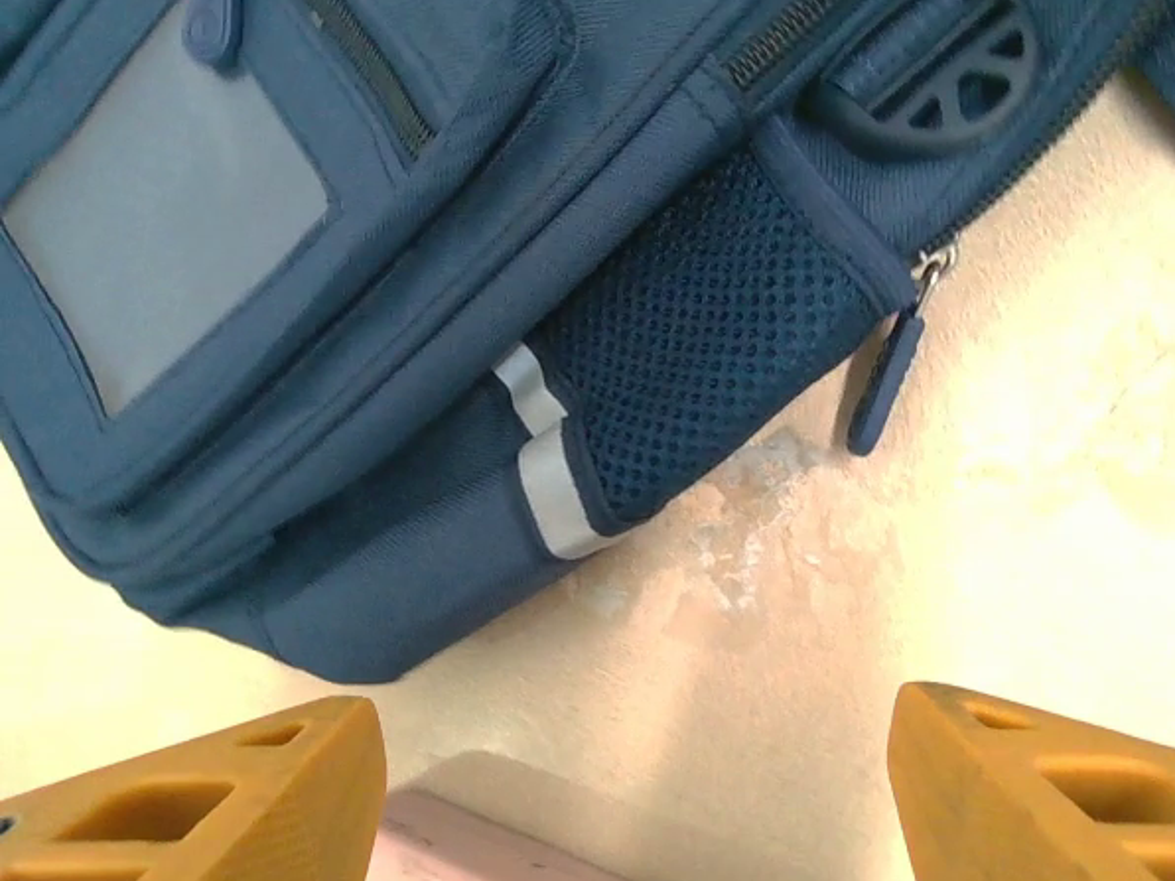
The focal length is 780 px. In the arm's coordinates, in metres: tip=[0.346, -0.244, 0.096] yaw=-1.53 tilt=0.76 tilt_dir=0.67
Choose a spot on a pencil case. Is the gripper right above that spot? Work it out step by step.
Pencil case: pixel (517, 850)
Going straight down, the gripper lands at: (820, 657)
Gap right in the image ≈ -0.073 m
Gap up in the image ≈ -0.049 m
Image right, in the arm's axes = (cos(yaw), sin(yaw)) = (cos(-1.53), sin(-1.53)) = (0.041, -0.999)
Image up, in the arm's axes = (-sin(yaw), cos(yaw)) = (0.999, 0.041)
Move = gap right × image right + gap up × image up = -0.073 × (0.041, -0.999) + (-0.049) × (0.999, 0.041) = (-0.052, 0.071) m
New position = tip + move = (0.346, -0.244) + (-0.052, 0.071) = (0.294, -0.173) m
Length of the move = √((-0.052)² + 0.071²) = 0.088 m
Lined up (within 0.02 m)? 0.088 ≥ 0.02, so no
